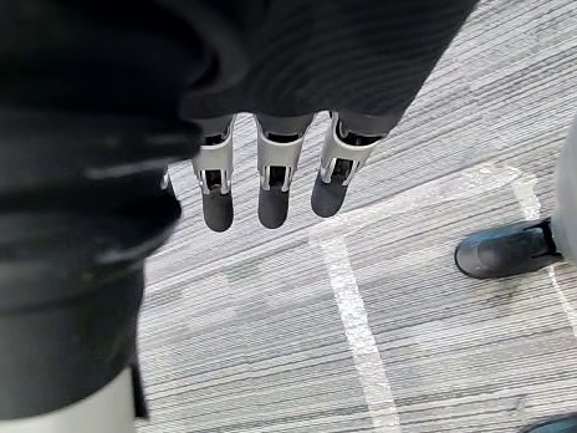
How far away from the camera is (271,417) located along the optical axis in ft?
2.001

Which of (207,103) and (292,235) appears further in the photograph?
(292,235)

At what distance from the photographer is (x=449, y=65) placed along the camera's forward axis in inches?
23.04

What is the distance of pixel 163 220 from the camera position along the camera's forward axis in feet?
0.192

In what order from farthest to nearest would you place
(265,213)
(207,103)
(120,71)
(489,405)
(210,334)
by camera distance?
1. (210,334)
2. (489,405)
3. (265,213)
4. (207,103)
5. (120,71)

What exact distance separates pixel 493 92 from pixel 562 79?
0.079 metres

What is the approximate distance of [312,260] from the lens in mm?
620

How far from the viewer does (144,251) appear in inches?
2.19

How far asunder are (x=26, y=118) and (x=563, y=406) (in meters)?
0.628

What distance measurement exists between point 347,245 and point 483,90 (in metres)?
0.284

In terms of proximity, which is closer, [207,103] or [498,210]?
[207,103]

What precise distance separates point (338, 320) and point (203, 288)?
26.0 centimetres

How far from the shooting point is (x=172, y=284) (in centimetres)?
71.8

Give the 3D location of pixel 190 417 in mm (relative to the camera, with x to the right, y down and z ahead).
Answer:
(-182, 375, 666)

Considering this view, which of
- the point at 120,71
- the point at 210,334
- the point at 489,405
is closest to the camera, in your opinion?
the point at 120,71

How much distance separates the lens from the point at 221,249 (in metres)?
0.683

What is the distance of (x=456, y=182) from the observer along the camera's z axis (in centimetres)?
56.0

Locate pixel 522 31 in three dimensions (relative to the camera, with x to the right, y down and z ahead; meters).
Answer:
(0.314, -0.248, 0.560)

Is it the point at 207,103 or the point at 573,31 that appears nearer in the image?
the point at 207,103

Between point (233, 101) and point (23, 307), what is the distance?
0.051 meters

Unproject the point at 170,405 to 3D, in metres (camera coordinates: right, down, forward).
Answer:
(-0.226, 0.362, 0.685)

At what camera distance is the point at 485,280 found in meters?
0.532

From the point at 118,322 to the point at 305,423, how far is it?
0.619 metres
